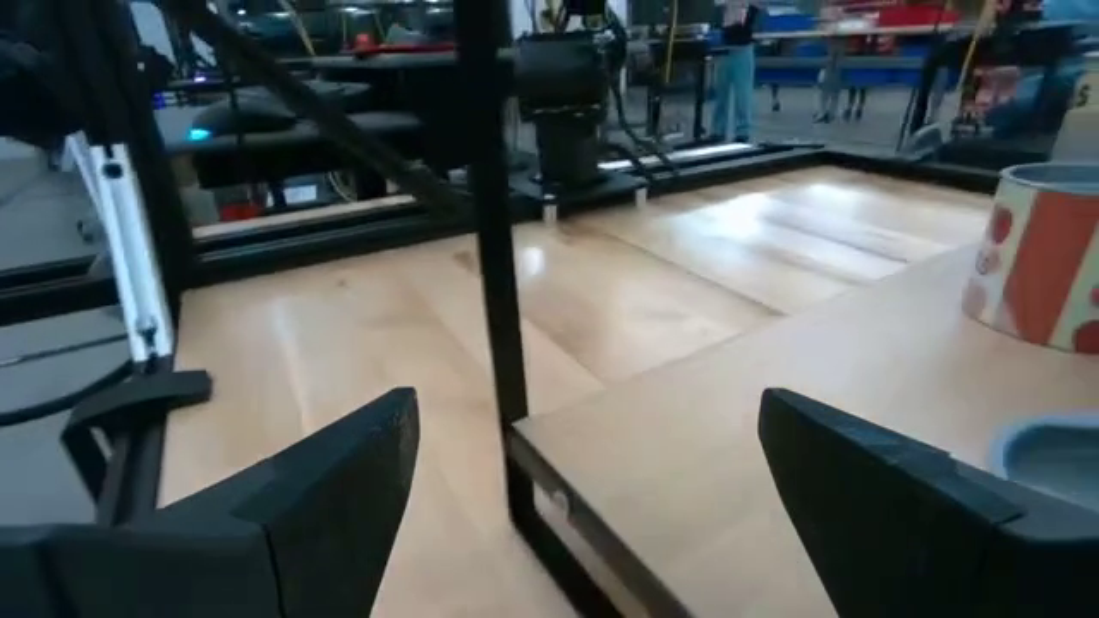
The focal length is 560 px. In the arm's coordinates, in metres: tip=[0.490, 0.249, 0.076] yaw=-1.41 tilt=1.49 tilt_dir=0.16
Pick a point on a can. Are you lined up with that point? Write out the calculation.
Can: pixel (1034, 258)
Spot straight below the gripper: (605, 581)
Offset right in the picture ≈ 0.164 m
Offset up in the picture ≈ 0.096 m
Picture right, in the arm's axes = (cos(yaw), sin(yaw)) = (cos(-1.41), sin(-1.41)) = (0.160, -0.987)
Picture up, in the arm's axes = (-sin(yaw), cos(yaw)) = (0.987, 0.160)
Move = offset right · picture right + offset up · picture up = 0.164 · (0.160, -0.987) + 0.096 · (0.987, 0.160) = (0.121, -0.147) m
New position = tip + move = (0.490, 0.249) + (0.121, -0.147) = (0.611, 0.102) m
Distance to move = √(0.121² + (-0.147)²) = 0.190 m
Lined up (within 0.02 m)? 0.190 ≥ 0.02, so no
